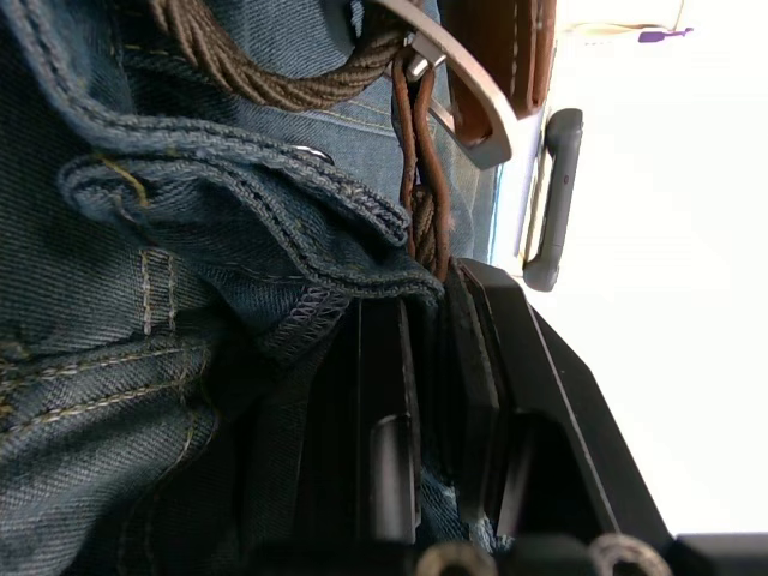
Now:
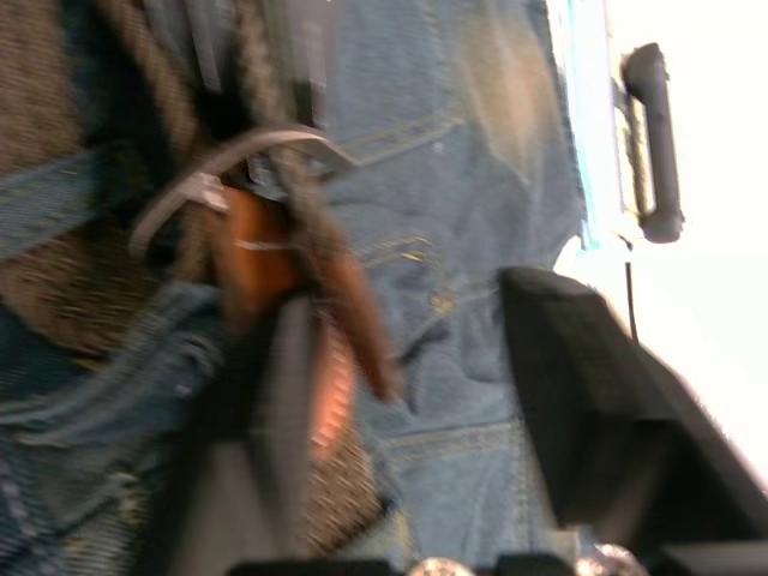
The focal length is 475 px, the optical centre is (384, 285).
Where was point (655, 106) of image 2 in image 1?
[565, 167]
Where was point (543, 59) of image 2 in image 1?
hidden
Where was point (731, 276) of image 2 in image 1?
[577, 330]
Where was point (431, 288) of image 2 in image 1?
hidden
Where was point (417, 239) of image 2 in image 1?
hidden
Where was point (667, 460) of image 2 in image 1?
on the gripper
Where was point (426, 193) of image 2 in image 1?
hidden
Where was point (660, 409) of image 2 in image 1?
on the gripper
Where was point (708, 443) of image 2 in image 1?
on the gripper
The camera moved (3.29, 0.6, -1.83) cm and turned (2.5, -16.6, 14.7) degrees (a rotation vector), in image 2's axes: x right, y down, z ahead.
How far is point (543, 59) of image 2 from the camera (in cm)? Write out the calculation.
Match in image 1: hidden, so can't triangulate
Depth by eye ≈ 38.9 cm
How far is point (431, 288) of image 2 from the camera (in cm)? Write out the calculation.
Match in image 1: hidden, so can't triangulate
Depth by eye ≈ 20.3 cm
